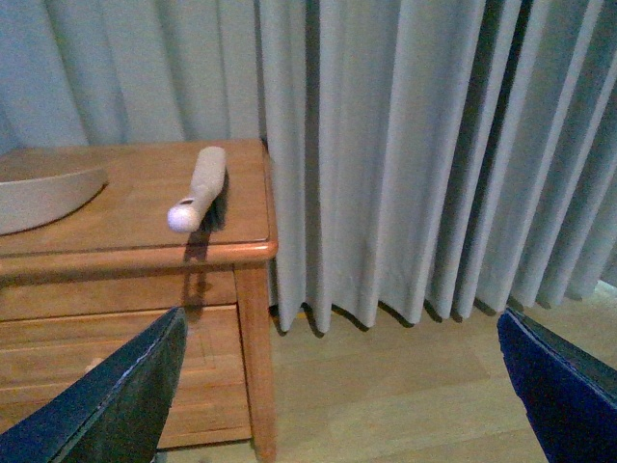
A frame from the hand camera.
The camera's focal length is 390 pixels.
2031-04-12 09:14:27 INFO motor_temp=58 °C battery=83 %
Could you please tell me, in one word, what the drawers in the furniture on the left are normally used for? Storage
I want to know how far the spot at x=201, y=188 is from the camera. 39.5 cm
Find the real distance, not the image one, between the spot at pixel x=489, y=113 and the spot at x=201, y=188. 61.6 cm
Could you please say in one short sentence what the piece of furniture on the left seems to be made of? It seems to be made of wood.
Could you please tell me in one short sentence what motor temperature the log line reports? The log line reports a motor temperature of 58 °C.
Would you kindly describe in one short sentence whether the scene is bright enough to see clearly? Yes, the scene is lit well enough to see clearly.
